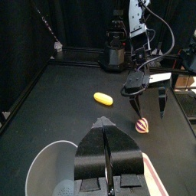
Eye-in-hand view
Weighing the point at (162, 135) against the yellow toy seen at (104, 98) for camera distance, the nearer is the point at (162, 135).
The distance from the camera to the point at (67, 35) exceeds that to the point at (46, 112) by 43 centimetres.
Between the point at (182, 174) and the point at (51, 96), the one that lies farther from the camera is the point at (51, 96).
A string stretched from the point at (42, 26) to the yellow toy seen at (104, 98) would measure 56 centimetres.
